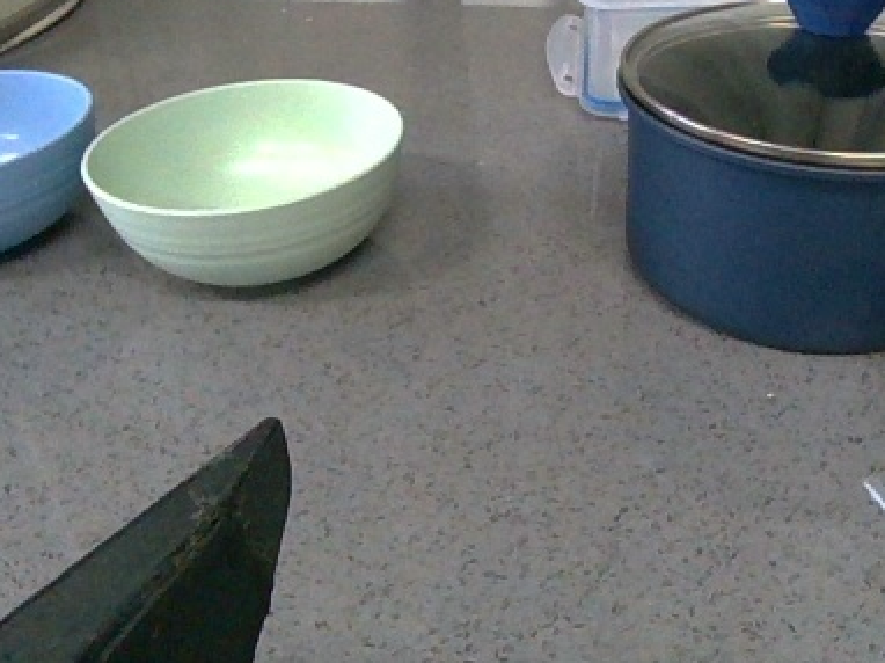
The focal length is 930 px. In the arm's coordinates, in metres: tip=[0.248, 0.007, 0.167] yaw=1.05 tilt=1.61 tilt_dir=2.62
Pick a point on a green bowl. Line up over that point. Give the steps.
Green bowl: at (244, 179)
Spot straight below the gripper: below the image
Gap right in the image ≈ -0.177 m
Gap up in the image ≈ 0.343 m
Image right, in the arm's axes = (cos(yaw), sin(yaw)) = (cos(1.05), sin(1.05)) = (0.498, 0.867)
Image up, in the arm's axes = (-sin(yaw), cos(yaw)) = (-0.867, 0.498)
Move = gap right × image right + gap up × image up = -0.177 × (0.498, 0.867) + 0.343 × (-0.867, 0.498) = (-0.386, 0.017) m
Target = tip + move = (0.248, 0.007) + (-0.386, 0.017) = (-0.138, 0.024) m
Length of the move = √((-0.386)² + 0.017²) = 0.386 m
Lined up to begin with (within 0.02 m)? 0.386 ≥ 0.02, so no
